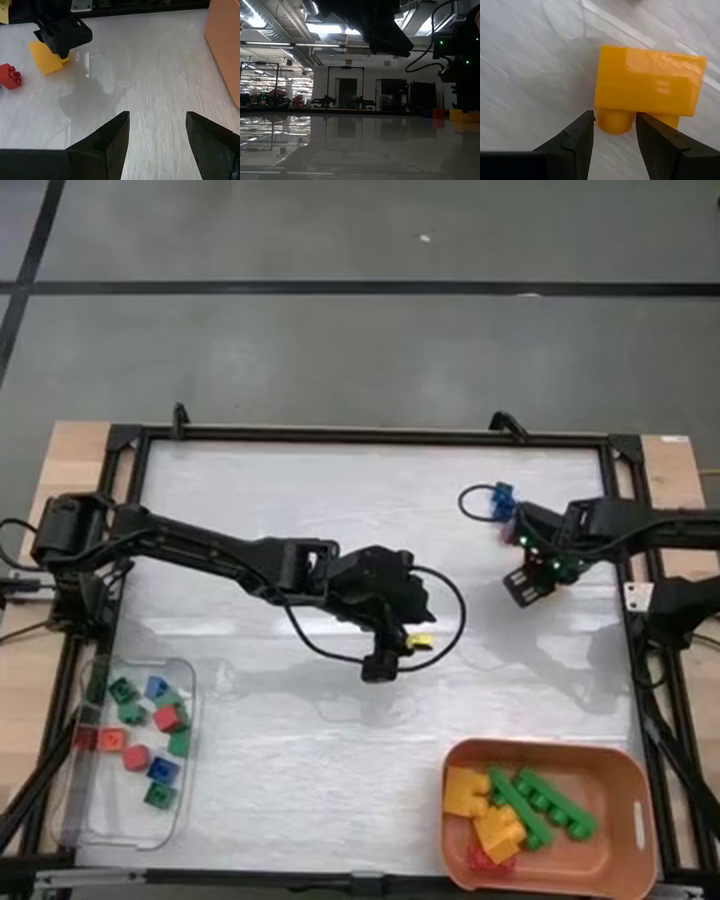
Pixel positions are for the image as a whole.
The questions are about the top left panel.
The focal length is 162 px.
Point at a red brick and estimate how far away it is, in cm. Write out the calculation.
Position in the image: (9, 76)
Endpoints: (1, 84), (15, 69)
Size in pixels = √((15 − 1)² + (84 − 69)²) = 21 px
True size ≈ 3.5 cm
Distance = focal length × true size / size in pixels = 162 × 3.5 / 21 = 27.0 cm
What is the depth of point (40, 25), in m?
0.200
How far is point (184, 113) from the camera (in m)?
0.266
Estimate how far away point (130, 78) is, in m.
0.303
